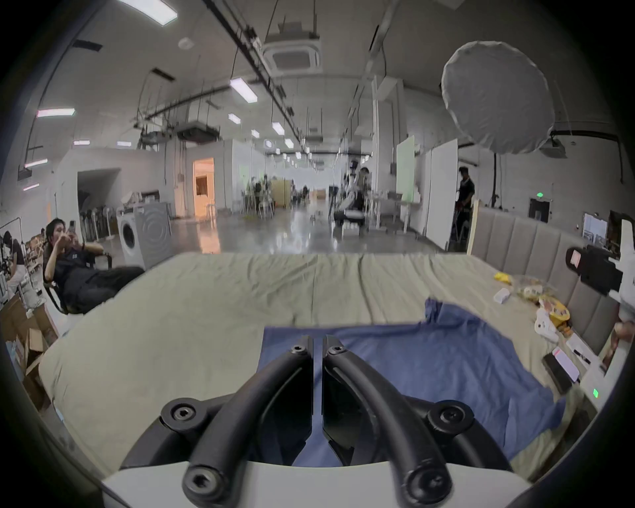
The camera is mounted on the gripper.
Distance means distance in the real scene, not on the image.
d(point [359, 132], point [404, 323]): 7.49 m
estimated 3D distance, point [198, 160] to point [458, 299]: 8.20 m
camera-to-point [458, 299] distance: 0.56 m
depth order point [323, 137] vs point [404, 323] - farther: point [323, 137]
point [416, 216] depth estimate: 3.68 m
point [198, 160] distance from lens: 5.72 m
